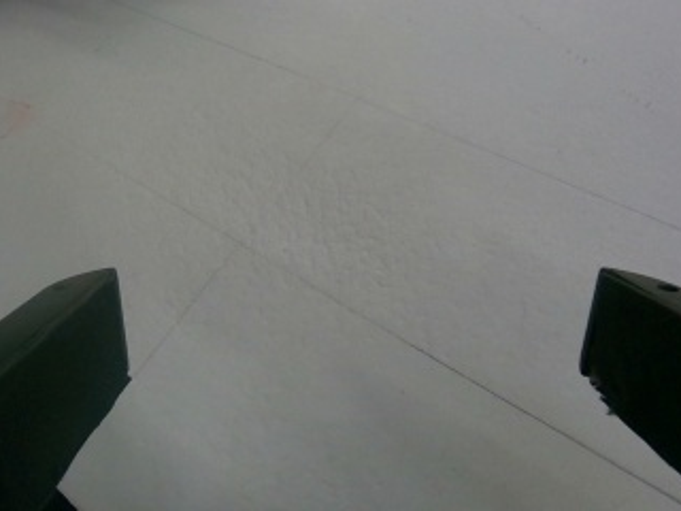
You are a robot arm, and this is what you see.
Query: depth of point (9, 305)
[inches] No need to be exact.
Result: 7 inches
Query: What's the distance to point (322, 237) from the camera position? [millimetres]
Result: 192 millimetres
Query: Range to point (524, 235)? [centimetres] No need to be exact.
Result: 19 centimetres
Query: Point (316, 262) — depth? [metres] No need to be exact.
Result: 0.19 metres
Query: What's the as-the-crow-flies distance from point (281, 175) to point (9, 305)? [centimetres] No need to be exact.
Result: 13 centimetres
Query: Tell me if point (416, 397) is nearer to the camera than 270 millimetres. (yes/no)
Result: Yes
